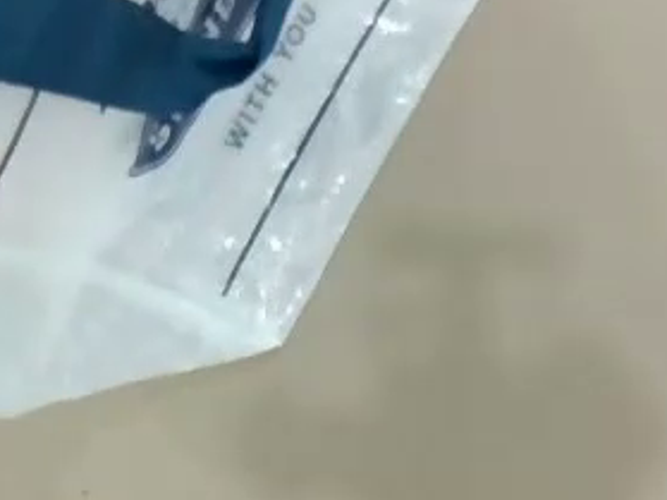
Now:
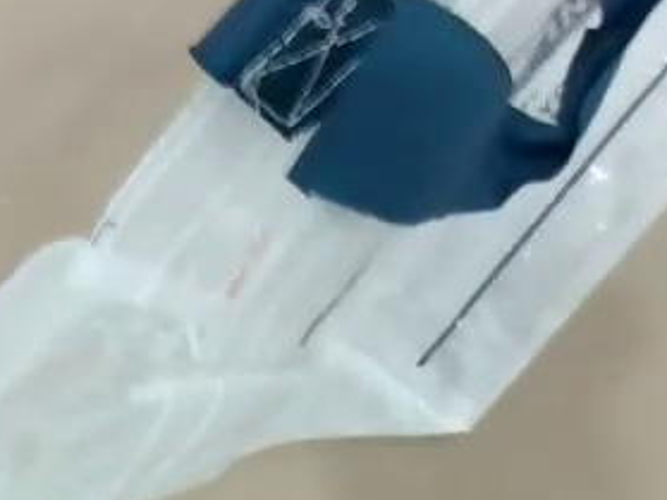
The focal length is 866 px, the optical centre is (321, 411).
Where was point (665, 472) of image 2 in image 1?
[468, 346]
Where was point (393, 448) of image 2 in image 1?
[222, 379]
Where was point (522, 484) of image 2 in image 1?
[339, 385]
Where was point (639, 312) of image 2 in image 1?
[408, 207]
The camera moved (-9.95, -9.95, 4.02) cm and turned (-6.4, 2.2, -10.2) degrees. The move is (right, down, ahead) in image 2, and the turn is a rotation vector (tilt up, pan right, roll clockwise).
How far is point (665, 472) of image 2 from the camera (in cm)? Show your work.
Match in image 1: (468, 346)
Lens distortion: too large to triangulate
Estimated depth: about 39.7 cm
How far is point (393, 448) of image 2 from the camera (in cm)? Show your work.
Match in image 1: (222, 379)
Lens distortion: small
Corrected for the turn = (222, 379) rotated by (6.4, -2.2, 10.2) degrees = (203, 261)
Shift in x = 203 - 393 = -190 px
Pixels from centre = 203 - 321 = -118 px
Depth = (focal length * move right - pixels from centre * move ahead) / shift = (866 * (-9.95) - (-118) * 4.02) / (-190) = (-8616.7 - (-474.36)) / (-190) = -8142.34 / (-190) = 42.9 cm
